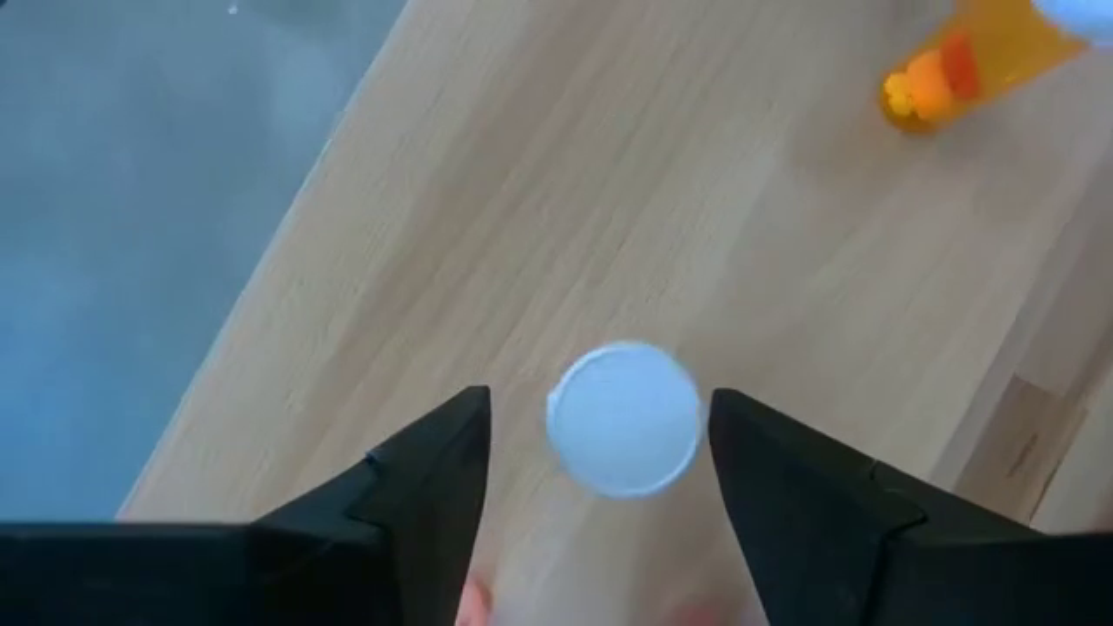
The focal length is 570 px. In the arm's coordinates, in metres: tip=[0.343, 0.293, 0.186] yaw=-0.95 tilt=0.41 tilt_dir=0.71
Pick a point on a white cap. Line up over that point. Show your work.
White cap: at (623, 399)
Where the gripper would land: (612, 415)
Offset right in the picture ≈ 0.002 m
Offset up in the picture ≈ 0.004 m
Picture right, in the arm's axes = (cos(yaw), sin(yaw)) = (cos(-0.95), sin(-0.95)) = (0.582, -0.813)
Picture up, in the arm's axes = (-sin(yaw), cos(yaw)) = (0.813, 0.582)
Move = offset right × picture right + offset up × picture up = 0.002 × (0.582, -0.813) + 0.004 × (0.813, 0.582) = (0.004, 0.001) m
Target = tip + move = (0.343, 0.293) + (0.004, 0.001) = (0.347, 0.294) m
Length of the move = √(0.004² + 0.001²) = 0.004 m
Lined up before moving (within 0.02 m)? 0.004 < 0.02, so yes
